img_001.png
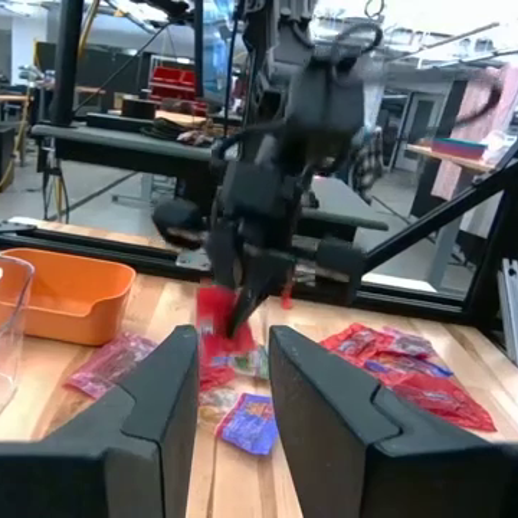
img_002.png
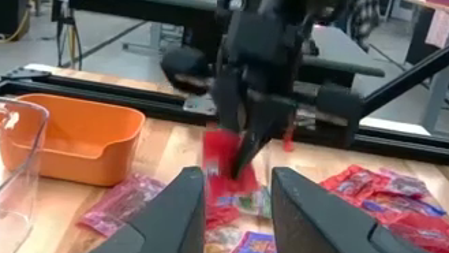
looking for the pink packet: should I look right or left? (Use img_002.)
left
